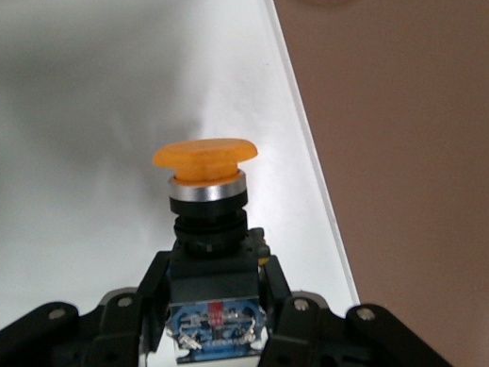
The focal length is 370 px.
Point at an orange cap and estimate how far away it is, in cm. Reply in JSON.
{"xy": [205, 161], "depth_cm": 13.2}
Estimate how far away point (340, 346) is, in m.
0.104
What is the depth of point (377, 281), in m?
0.466
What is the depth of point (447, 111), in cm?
46.8
